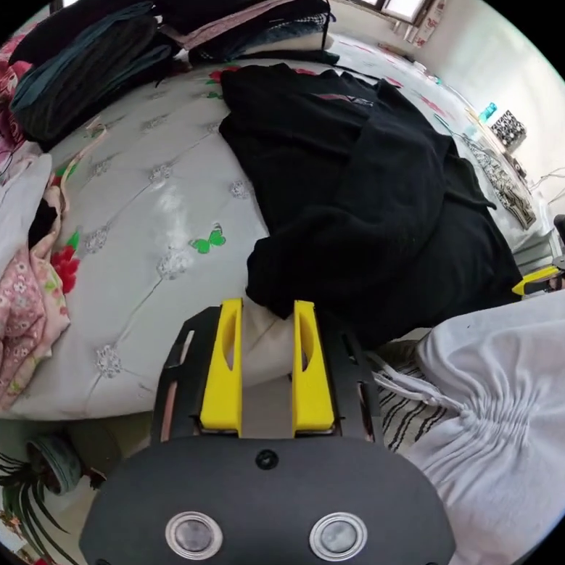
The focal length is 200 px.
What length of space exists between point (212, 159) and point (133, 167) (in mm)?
118

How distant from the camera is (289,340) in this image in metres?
0.184

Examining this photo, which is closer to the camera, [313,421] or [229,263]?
[313,421]

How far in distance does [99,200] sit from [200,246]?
18.0 centimetres

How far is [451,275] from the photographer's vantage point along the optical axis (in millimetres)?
235

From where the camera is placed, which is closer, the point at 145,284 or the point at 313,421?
the point at 313,421

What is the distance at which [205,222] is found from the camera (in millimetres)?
206

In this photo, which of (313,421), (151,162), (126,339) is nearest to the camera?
(313,421)

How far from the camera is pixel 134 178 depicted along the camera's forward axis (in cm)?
21.2

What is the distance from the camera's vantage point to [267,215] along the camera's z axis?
211mm

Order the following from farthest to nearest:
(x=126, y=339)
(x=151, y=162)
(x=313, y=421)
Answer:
(x=151, y=162), (x=126, y=339), (x=313, y=421)

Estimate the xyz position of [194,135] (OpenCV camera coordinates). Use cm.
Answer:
(-12.6, -22.2, 24.4)

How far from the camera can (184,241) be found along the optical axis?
196 millimetres

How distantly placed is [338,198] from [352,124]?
167 millimetres

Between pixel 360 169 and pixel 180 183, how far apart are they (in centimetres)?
23.3

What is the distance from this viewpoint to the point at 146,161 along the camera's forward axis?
0.726 feet

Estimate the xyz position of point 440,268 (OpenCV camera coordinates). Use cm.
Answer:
(21.5, -2.3, 23.0)

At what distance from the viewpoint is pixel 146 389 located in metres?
0.154

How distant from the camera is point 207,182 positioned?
223mm

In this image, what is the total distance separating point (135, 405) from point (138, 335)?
0.082 m

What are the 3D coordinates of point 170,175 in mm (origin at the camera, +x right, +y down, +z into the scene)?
(-142, -142, 219)

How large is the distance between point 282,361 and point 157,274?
0.150 m

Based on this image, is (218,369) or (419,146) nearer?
(218,369)
